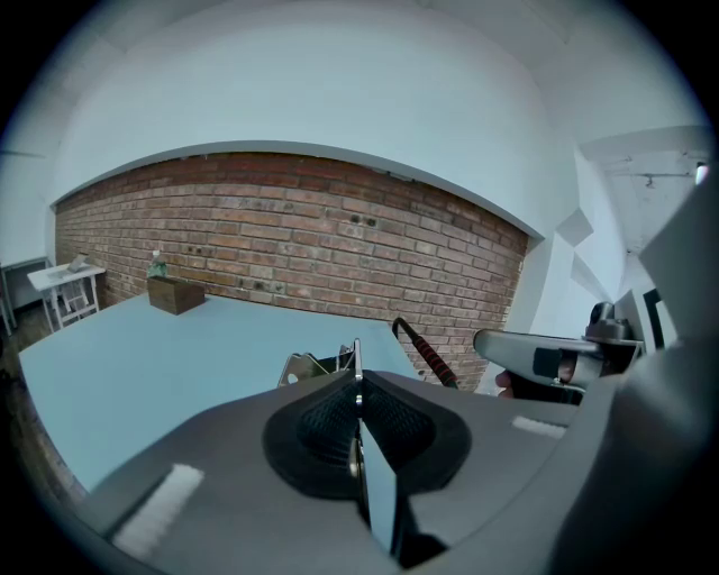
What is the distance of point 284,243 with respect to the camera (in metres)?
0.67

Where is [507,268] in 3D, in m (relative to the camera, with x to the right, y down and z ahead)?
(0.922, -0.117, 0.849)

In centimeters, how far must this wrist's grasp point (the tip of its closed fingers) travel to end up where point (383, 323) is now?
68.7

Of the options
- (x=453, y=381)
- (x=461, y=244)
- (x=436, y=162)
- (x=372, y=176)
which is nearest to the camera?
(x=453, y=381)

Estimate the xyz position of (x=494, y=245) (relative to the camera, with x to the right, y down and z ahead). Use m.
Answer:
(0.780, -0.243, 0.801)

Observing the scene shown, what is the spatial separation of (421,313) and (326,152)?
844mm

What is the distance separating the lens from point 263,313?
63.9 centimetres

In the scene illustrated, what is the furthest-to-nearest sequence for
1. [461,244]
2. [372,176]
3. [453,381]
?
1. [461,244]
2. [372,176]
3. [453,381]

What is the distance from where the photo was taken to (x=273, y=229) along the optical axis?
654 mm

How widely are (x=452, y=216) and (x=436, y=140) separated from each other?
355 millimetres

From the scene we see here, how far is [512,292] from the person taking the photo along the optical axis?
35.35 inches

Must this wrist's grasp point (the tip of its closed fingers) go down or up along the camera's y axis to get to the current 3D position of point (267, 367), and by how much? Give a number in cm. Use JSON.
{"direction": "down", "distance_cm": 15.0}

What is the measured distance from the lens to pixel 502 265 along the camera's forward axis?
83.9 centimetres

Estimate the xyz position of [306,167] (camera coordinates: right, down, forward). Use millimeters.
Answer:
(-222, -507, 609)

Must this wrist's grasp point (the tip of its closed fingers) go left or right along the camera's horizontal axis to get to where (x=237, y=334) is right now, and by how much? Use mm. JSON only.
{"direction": "left", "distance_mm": 398}

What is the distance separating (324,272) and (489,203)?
834 mm

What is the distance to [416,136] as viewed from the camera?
506mm

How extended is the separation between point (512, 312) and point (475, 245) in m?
0.59

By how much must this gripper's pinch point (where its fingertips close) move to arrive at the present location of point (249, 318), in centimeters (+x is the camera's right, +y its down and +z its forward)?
(-42.4, 6.4, 46.5)

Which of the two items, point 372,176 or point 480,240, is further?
point 480,240

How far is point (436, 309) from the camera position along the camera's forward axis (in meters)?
0.84

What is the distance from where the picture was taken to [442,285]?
32.02 inches

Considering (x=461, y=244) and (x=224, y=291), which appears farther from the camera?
(x=461, y=244)

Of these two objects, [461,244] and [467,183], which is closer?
[467,183]

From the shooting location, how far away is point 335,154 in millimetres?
540

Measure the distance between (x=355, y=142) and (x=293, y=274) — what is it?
0.58 meters

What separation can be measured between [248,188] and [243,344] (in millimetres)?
638
